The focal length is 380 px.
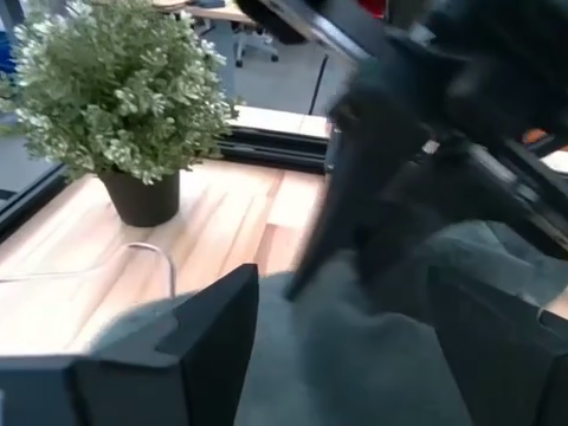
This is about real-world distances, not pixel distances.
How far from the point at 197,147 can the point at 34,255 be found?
0.677 ft

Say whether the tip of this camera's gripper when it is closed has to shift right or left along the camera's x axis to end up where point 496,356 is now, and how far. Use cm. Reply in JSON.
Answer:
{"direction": "right", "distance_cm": 2.3}

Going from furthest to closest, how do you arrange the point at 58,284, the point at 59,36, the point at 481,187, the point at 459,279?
the point at 58,284, the point at 59,36, the point at 481,187, the point at 459,279

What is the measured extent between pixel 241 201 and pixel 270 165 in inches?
3.79

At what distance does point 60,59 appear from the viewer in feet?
1.030

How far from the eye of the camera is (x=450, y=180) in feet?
0.417

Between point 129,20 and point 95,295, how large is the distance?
0.805ft

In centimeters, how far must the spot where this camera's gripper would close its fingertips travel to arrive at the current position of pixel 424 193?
4.8

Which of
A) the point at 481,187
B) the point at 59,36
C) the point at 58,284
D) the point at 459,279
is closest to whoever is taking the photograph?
the point at 459,279

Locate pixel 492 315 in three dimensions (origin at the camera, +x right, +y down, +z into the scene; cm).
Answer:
(4.0, 2.0, 7.1)

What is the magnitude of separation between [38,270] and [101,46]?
0.723 feet

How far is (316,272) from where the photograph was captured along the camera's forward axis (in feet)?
0.497

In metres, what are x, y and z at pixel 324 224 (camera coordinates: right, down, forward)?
(0.015, 0.004, 0.143)

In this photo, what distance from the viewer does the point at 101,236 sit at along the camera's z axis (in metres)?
0.428

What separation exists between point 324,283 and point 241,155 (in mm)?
434

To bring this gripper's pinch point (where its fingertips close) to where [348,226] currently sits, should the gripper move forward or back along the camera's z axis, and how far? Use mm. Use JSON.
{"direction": "forward", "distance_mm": 34}

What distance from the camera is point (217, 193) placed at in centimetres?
50.1

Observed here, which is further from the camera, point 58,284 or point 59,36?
point 58,284

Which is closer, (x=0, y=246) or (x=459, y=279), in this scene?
(x=459, y=279)

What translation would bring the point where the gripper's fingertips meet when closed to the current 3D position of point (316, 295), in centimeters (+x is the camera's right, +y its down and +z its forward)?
(-0.4, 1.3, 4.8)

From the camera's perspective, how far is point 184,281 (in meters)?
0.382

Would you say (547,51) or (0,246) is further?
(0,246)

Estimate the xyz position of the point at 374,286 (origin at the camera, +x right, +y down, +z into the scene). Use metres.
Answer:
(0.037, 0.030, 0.152)

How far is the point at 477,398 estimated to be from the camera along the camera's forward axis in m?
0.078

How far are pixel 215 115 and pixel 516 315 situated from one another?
1.064 ft

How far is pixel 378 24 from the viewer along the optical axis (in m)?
0.120

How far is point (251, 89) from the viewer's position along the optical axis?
9.599 ft
